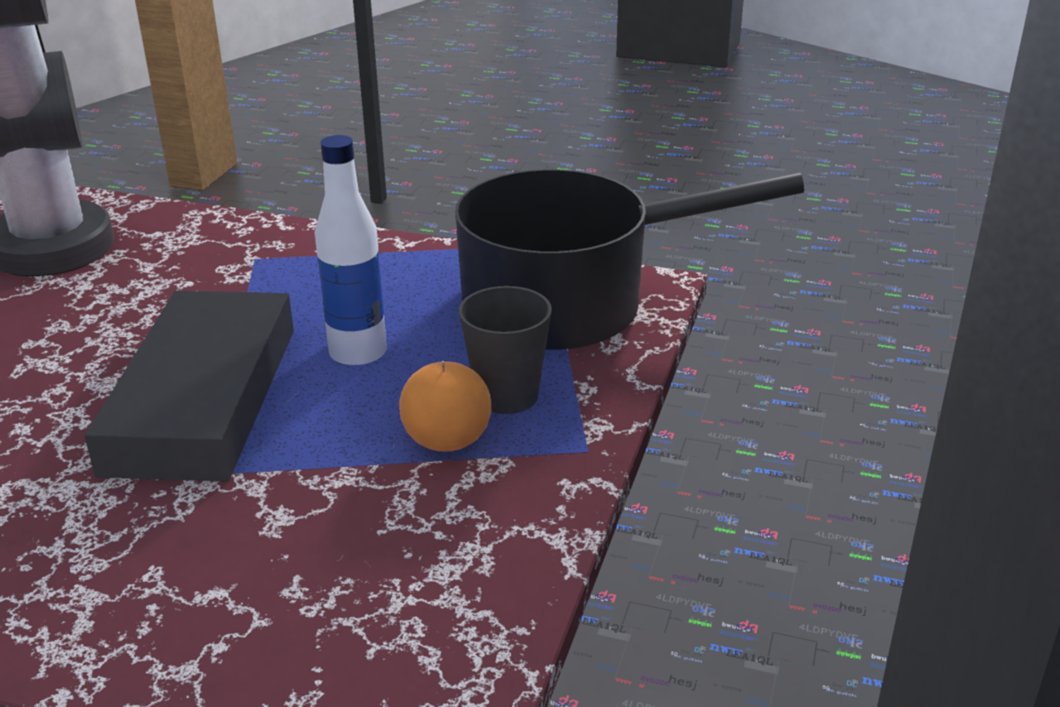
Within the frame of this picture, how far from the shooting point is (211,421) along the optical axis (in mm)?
1066

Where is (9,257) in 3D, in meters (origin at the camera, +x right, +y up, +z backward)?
(-0.594, 0.110, -1.376)

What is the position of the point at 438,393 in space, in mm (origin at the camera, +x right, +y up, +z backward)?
(-80, -35, -1060)

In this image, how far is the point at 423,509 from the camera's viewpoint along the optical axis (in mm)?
1037

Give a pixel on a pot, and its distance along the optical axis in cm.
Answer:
(576, 221), 137.5 cm

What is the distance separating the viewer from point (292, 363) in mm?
1230

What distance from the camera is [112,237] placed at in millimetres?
1449

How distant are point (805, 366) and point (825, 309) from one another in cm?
25.2

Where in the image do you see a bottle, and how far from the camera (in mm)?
(349,262), 1164 mm

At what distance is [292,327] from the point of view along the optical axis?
1277mm

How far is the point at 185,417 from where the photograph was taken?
3.515ft

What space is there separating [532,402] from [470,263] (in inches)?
6.82

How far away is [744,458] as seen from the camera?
2.289 metres

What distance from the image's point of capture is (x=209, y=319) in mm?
1214

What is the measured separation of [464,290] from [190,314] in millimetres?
283

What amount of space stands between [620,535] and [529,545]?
113.4cm

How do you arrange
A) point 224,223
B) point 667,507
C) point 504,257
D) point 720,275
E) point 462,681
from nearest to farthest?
point 462,681
point 504,257
point 224,223
point 667,507
point 720,275

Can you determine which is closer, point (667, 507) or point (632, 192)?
point (632, 192)

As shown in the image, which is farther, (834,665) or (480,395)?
(834,665)
